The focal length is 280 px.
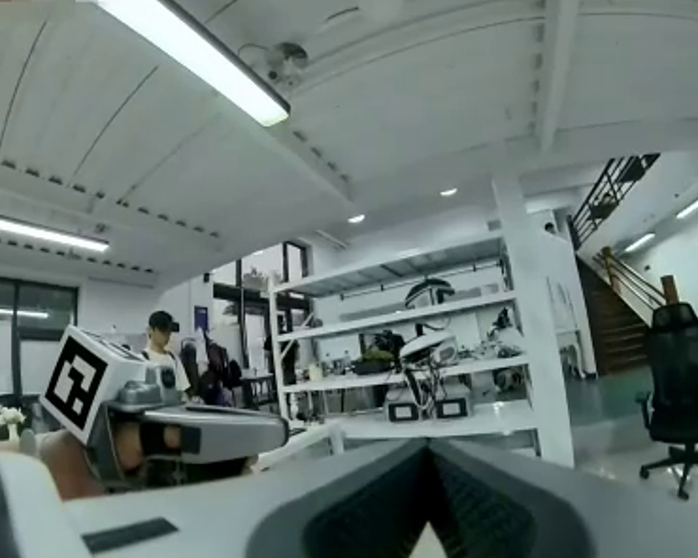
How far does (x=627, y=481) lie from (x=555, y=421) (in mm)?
690

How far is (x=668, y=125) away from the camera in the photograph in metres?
1.46

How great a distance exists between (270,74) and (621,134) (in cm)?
290.8

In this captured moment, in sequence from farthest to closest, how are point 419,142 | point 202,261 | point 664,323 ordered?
point 202,261 > point 419,142 > point 664,323

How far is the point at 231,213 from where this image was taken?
3.21 m

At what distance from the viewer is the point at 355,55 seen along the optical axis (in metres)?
1.52

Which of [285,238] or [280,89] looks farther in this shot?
[285,238]

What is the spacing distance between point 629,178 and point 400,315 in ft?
17.16

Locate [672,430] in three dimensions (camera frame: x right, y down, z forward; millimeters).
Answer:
(1730, 843, 783)

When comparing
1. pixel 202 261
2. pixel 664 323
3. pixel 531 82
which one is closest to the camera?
pixel 664 323

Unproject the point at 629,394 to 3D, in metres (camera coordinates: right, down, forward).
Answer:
(2.749, 1.166, 1.816)

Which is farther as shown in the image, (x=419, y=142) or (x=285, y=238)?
(x=285, y=238)

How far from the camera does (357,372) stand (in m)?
2.34

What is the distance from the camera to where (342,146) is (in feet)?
7.70

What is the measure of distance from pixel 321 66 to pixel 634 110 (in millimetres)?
2610

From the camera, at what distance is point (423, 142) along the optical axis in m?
2.32

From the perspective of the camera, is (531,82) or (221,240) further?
(221,240)

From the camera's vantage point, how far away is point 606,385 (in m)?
2.32

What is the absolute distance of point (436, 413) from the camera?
72.06 inches

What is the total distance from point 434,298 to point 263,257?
19.512 feet

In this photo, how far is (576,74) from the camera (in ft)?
4.57

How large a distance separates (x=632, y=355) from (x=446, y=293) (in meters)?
3.58

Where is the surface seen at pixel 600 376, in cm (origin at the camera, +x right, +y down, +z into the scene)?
(343.1, 134.6, 279.8)
